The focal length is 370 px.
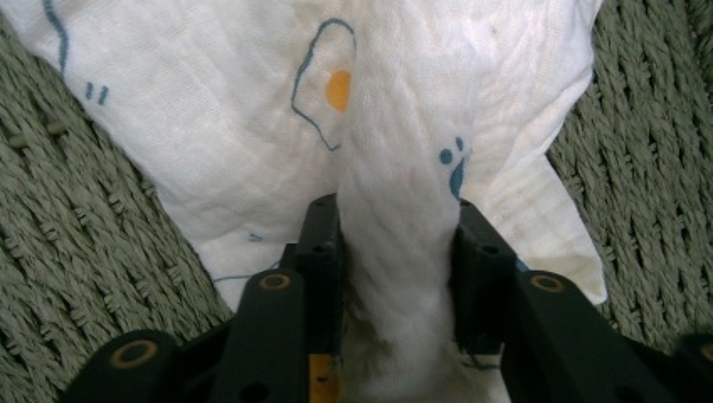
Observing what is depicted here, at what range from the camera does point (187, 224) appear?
0.355ft

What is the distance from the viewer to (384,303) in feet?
0.277

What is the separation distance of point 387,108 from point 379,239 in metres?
0.029

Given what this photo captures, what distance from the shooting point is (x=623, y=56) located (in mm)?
112

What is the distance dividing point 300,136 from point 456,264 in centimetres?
4.8

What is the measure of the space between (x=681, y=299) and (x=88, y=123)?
20.3 cm

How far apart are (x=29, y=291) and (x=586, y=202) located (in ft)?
0.574

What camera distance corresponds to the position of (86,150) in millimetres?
102

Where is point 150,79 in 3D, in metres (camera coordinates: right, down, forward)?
(-0.050, -0.029, 0.087)

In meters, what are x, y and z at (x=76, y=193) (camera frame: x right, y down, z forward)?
(-0.081, -0.002, 0.104)

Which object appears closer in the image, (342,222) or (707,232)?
(342,222)

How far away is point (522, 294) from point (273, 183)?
60mm

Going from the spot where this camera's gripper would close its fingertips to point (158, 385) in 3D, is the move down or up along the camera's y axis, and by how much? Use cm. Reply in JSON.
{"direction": "down", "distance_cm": 1.8}

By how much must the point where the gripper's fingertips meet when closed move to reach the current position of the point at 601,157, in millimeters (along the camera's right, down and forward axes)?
(70, -22, 5)

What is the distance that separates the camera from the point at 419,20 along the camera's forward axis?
7.6 centimetres

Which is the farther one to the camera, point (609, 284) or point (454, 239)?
point (609, 284)

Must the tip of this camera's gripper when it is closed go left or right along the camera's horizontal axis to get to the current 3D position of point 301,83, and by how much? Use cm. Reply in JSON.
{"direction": "left", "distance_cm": 2.3}

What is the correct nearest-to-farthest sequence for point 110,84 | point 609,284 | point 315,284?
point 315,284 → point 110,84 → point 609,284

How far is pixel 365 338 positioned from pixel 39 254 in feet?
0.320

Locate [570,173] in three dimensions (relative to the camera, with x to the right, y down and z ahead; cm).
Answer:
(6.8, -0.9, 11.5)

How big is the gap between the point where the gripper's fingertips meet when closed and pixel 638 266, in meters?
0.091

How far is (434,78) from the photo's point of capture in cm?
7.7

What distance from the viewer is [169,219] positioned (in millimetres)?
108

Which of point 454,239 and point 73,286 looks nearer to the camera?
point 454,239

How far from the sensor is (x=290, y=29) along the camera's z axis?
0.275ft

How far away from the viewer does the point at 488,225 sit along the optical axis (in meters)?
0.084

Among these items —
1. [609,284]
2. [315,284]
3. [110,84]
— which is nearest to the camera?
[315,284]
